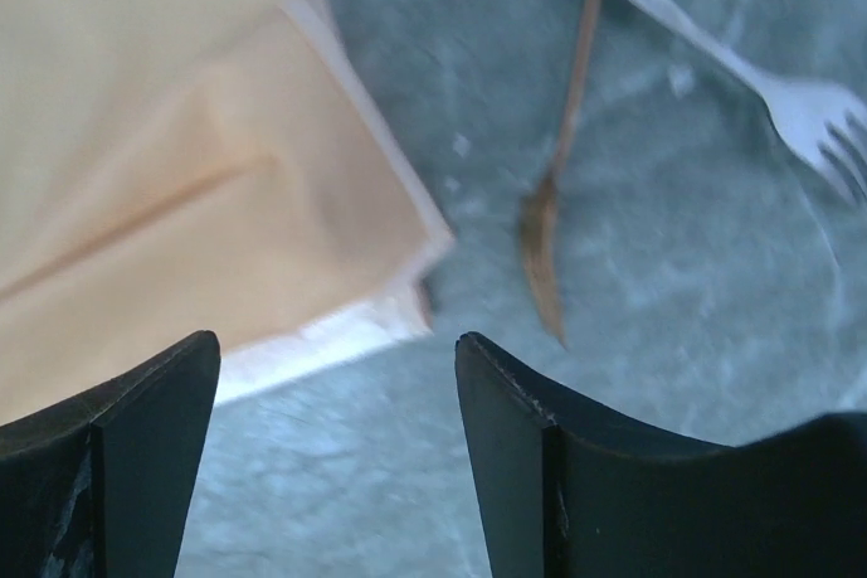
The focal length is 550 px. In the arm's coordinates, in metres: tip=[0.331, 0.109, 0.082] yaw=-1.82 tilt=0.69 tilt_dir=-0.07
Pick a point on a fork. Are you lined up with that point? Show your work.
Fork: pixel (823, 121)
Going straight down, the gripper lands at: (369, 286)
Error right in the image ≈ 0.149 m
Error up in the image ≈ 0.062 m
Image right, in the arm's axes = (cos(yaw), sin(yaw)) = (cos(-1.82), sin(-1.82)) = (-0.247, -0.969)
Image up, in the arm's axes = (-sin(yaw), cos(yaw)) = (0.969, -0.247)
Move = error right * image right + error up * image up = 0.149 * (-0.247, -0.969) + 0.062 * (0.969, -0.247) = (0.023, -0.160) m
New position = tip + move = (0.331, 0.109) + (0.023, -0.160) = (0.354, -0.051) m
Distance to move = sqrt(0.023^2 + (-0.160)^2) = 0.162 m
Lined up (within 0.02 m)? 0.162 >= 0.02, so no
